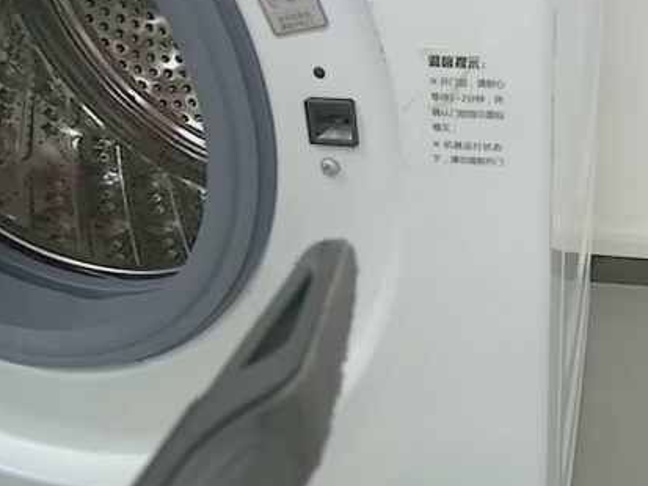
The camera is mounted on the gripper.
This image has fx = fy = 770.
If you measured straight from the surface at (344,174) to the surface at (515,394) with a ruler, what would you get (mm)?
134 millimeters.
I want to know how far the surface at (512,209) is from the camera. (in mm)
313 millimeters.
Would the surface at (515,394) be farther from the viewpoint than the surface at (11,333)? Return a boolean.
False
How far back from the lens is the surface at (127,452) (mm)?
527 millimeters.
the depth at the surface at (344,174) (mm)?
357 millimeters.
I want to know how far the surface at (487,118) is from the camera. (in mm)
296 millimeters.
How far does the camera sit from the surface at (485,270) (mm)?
335 millimeters.
